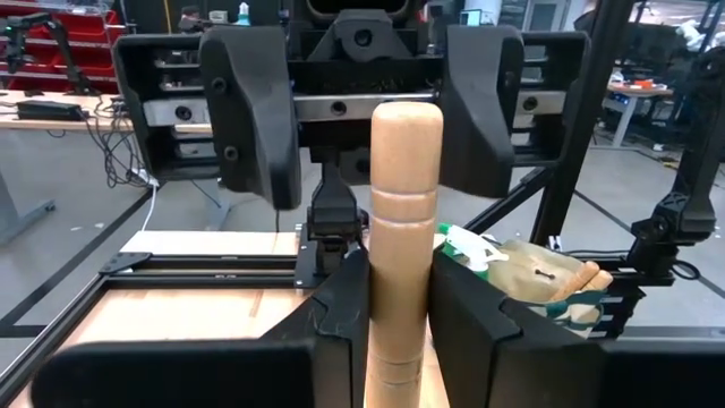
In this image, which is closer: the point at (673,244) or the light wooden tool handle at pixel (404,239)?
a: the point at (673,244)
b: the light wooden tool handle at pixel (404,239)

b

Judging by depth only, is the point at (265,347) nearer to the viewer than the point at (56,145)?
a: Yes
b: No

a

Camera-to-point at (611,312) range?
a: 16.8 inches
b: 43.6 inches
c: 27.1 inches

c

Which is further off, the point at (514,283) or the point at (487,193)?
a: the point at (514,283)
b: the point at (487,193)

a

